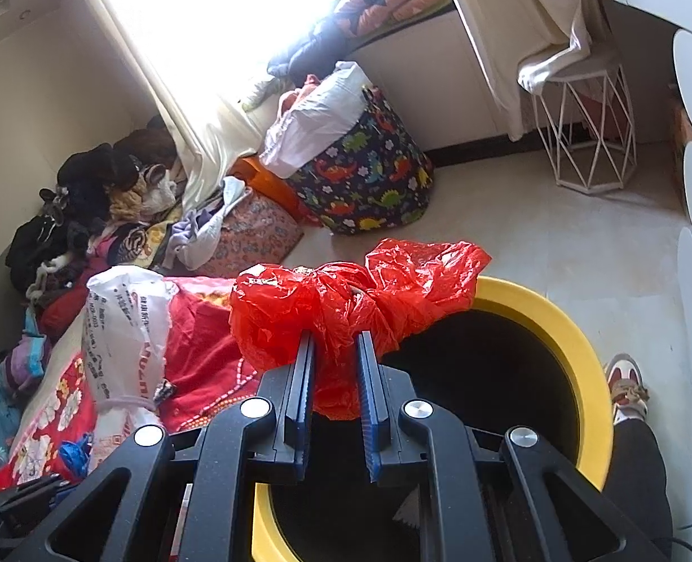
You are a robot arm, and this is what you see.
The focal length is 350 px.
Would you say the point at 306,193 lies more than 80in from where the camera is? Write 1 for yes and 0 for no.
0
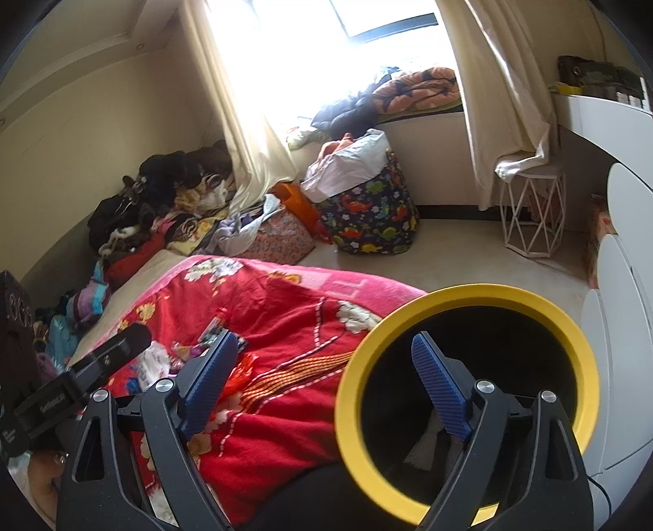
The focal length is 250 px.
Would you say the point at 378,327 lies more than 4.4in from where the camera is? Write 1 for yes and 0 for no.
1
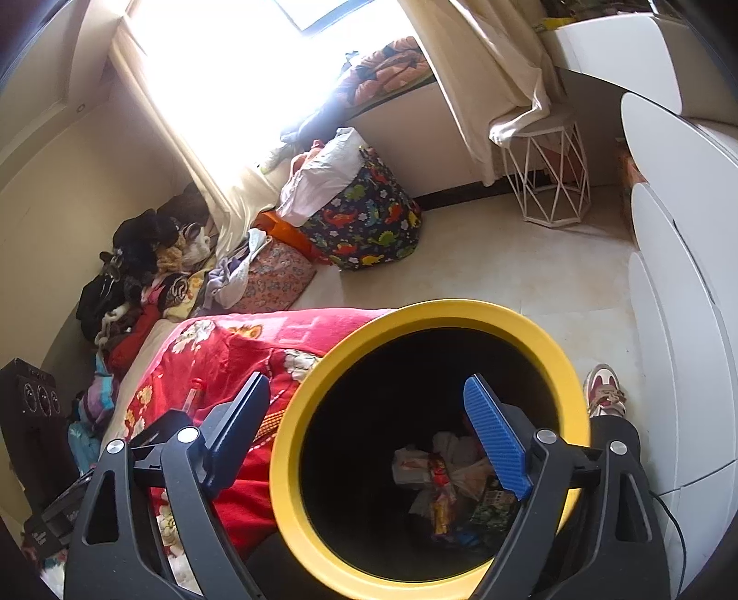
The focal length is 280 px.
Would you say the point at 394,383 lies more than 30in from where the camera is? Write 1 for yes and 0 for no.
0
